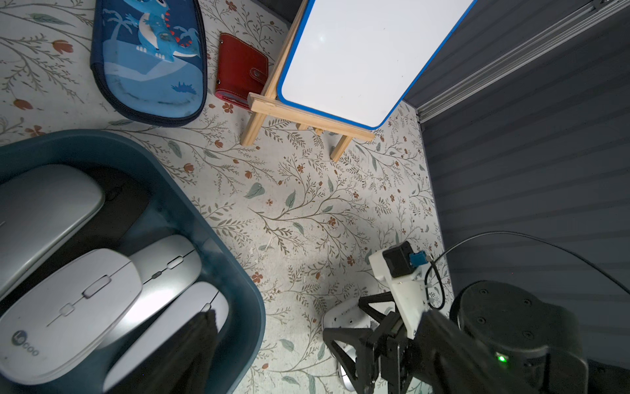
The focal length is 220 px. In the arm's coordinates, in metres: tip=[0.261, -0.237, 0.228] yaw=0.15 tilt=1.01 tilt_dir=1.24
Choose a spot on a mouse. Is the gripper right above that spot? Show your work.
Mouse: at (57, 322)
Spot straight below the gripper: (210, 304)
Error right in the picture ≈ -0.106 m
Error up in the picture ≈ -0.007 m
Picture right, in the arm's axes = (cos(yaw), sin(yaw)) = (cos(0.15), sin(0.15)) = (0.989, 0.149)
Picture up, in the arm's axes = (-sin(yaw), cos(yaw)) = (-0.149, 0.989)
Move = error right * picture right + error up * picture up = -0.106 * (0.989, 0.149) + (-0.007) * (-0.149, 0.989) = (-0.104, -0.023) m
Target = tip + move = (0.261, -0.237) + (-0.104, -0.023) = (0.157, -0.260) m
Distance to move = sqrt((-0.104)^2 + (-0.023)^2) = 0.107 m
Lined up (within 0.02 m)? 0.107 >= 0.02, so no
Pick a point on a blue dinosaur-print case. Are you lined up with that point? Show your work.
Blue dinosaur-print case: at (147, 59)
Spot straight below the gripper: (210, 304)
Error right in the picture ≈ -0.110 m
Error up in the picture ≈ 0.240 m
Picture right, in the arm's axes = (cos(yaw), sin(yaw)) = (cos(0.15), sin(0.15)) = (0.989, 0.149)
Picture up, in the arm's axes = (-sin(yaw), cos(yaw)) = (-0.149, 0.989)
Move = error right * picture right + error up * picture up = -0.110 * (0.989, 0.149) + 0.240 * (-0.149, 0.989) = (-0.145, 0.221) m
Target = tip + move = (0.261, -0.237) + (-0.145, 0.221) = (0.116, -0.016) m
Distance to move = sqrt((-0.145)^2 + 0.221^2) = 0.264 m
Lined up (within 0.02 m)? 0.264 >= 0.02, so no
